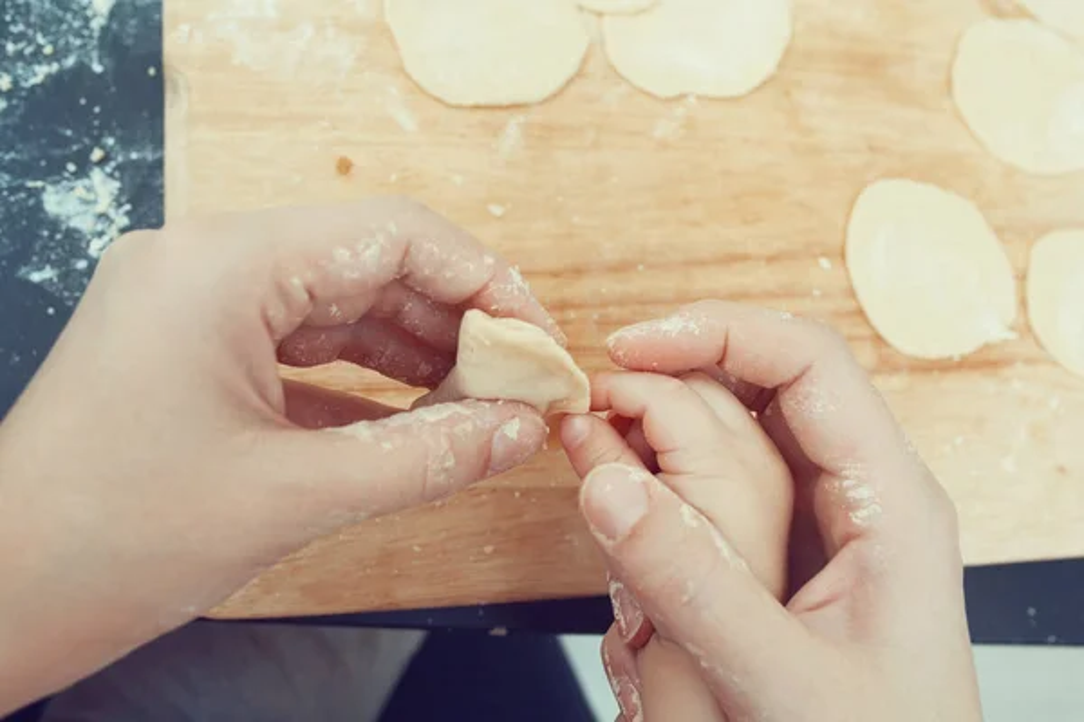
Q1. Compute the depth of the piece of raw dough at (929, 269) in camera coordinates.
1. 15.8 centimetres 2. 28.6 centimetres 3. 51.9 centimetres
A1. 3

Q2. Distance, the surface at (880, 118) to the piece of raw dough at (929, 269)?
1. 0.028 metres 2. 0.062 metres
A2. 2

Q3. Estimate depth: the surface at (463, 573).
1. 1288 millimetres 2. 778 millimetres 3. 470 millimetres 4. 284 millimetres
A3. 3

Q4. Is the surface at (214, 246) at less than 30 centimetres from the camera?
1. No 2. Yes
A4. 1

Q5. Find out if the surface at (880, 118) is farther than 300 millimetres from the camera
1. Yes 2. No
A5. 1

